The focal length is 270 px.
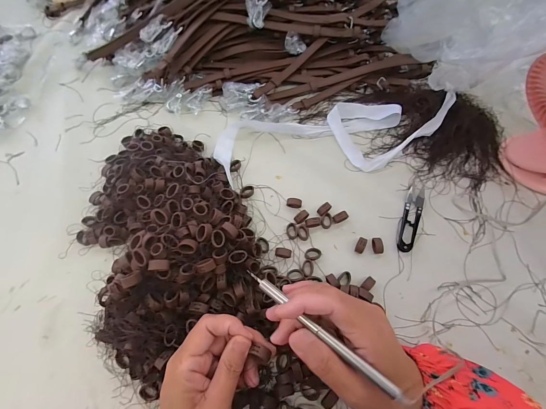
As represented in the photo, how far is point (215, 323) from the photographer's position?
0.230 meters

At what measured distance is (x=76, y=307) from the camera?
13.03 inches

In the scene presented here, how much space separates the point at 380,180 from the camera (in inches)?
15.62

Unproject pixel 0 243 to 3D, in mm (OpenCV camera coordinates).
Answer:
(-368, 52, 360)

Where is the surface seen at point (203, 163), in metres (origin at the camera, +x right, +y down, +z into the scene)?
(-0.100, -0.058, 0.380)

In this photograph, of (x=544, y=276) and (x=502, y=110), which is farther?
(x=502, y=110)

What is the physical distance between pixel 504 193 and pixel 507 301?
0.467 ft

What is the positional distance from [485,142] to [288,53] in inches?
13.51

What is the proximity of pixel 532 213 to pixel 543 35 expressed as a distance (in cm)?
21.4

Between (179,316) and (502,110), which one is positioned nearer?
(179,316)

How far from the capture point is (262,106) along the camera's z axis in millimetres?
444

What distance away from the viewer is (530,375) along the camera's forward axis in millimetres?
287

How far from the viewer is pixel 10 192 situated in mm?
391

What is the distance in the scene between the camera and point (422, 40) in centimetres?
37.8

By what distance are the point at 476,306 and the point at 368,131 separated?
27.6 centimetres

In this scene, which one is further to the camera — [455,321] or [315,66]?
[315,66]

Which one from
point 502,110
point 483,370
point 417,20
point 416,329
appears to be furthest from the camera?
point 502,110

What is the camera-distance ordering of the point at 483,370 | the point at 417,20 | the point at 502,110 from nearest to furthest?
1. the point at 483,370
2. the point at 417,20
3. the point at 502,110

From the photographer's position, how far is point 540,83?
0.318m

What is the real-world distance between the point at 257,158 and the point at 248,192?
0.060 metres

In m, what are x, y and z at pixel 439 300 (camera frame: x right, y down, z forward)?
(0.202, 0.116, 0.323)

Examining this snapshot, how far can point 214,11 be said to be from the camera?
0.443m

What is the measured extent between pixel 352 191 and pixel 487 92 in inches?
10.95
